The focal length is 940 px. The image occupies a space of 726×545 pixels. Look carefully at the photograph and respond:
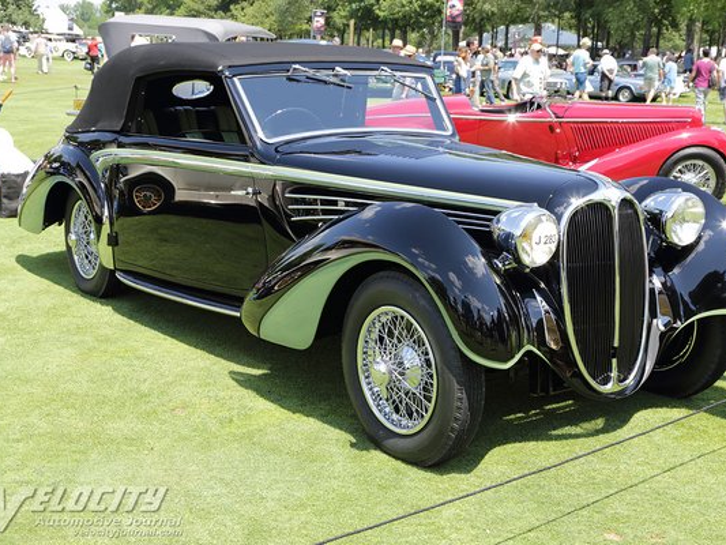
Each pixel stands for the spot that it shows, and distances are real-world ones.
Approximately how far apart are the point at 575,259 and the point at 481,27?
201 ft

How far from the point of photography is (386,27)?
7043cm

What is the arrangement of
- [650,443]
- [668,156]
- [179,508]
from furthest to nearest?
1. [668,156]
2. [650,443]
3. [179,508]

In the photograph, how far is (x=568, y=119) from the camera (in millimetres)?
10724

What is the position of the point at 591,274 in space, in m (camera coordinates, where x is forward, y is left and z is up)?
(4.17, -1.01, -0.01)

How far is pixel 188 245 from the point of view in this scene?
18.5 ft

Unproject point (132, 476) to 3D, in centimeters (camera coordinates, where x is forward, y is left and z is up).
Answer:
(397, 97, -86)

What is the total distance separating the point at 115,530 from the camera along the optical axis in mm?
3525

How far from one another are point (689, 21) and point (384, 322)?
5045 centimetres

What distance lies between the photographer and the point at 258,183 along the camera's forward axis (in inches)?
202

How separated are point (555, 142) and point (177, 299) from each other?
20.5 ft

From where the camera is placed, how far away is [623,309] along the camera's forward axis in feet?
14.1

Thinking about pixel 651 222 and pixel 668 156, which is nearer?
pixel 651 222

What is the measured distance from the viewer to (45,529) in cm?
351

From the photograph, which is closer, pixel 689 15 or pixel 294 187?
pixel 294 187

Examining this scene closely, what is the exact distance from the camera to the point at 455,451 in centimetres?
398

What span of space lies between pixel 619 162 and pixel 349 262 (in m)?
6.66

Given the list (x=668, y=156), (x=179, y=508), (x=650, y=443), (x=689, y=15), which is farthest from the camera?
(x=689, y=15)

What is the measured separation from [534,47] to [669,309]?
13536 mm

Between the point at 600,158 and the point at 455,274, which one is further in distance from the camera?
the point at 600,158

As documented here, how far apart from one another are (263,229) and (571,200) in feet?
5.88

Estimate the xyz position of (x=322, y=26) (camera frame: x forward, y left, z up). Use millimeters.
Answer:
(41109, 1777, 10697)

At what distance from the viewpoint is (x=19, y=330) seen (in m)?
5.99
